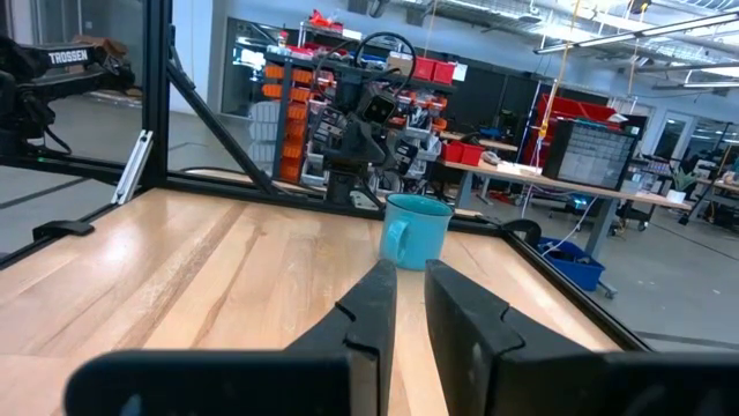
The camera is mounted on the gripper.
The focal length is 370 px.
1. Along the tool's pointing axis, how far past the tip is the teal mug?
~40.7 centimeters.
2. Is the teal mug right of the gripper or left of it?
Right.
